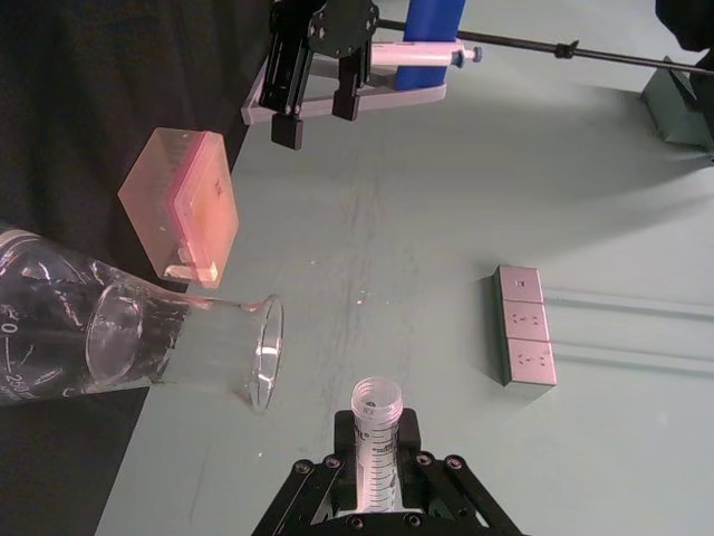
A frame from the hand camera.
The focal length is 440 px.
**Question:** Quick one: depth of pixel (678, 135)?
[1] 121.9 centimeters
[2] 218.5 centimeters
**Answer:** 1

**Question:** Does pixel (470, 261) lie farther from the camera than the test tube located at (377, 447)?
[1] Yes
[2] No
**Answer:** 1

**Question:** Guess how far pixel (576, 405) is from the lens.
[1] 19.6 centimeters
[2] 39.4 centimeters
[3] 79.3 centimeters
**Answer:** 3

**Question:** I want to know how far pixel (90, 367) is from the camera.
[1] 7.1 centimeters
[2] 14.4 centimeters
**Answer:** 2

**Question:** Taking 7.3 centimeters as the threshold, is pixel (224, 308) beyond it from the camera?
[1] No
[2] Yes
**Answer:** 2

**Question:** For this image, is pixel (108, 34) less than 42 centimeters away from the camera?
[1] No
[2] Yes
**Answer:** 2

